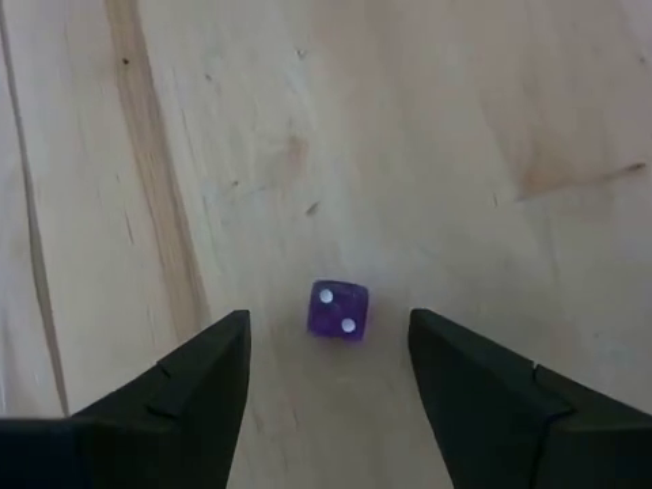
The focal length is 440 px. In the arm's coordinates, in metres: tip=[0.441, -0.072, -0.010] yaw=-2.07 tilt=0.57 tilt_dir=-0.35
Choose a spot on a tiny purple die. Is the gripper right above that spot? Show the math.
Tiny purple die: pixel (338, 311)
Where the gripper would land: (333, 325)
Error right in the picture ≈ 0.002 m
Error up in the picture ≈ 0.003 m
Picture right, in the arm's axes = (cos(yaw), sin(yaw)) = (cos(-2.07), sin(-2.07)) = (-0.479, -0.878)
Picture up, in the arm's axes = (-sin(yaw), cos(yaw)) = (0.878, -0.479)
Move = error right × picture right + error up × picture up = 0.002 × (-0.479, -0.878) + 0.003 × (0.878, -0.479) = (0.002, -0.003) m
Goal = tip + move = (0.441, -0.072) + (0.002, -0.003) = (0.443, -0.075) m
Length of the move = √(0.002² + (-0.003)²) = 0.004 m
Lined up (within 0.02 m)? 0.004 < 0.02, so yes
